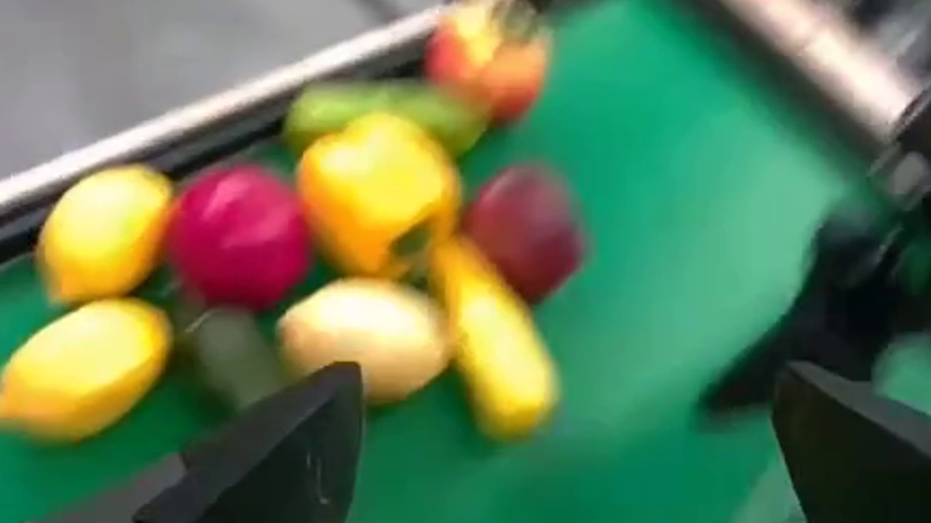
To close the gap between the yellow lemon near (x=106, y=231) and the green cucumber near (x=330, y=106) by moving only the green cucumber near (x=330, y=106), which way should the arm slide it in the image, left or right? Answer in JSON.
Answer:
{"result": "left"}
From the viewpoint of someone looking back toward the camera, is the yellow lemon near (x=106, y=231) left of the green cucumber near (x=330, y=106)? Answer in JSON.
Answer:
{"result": "no"}
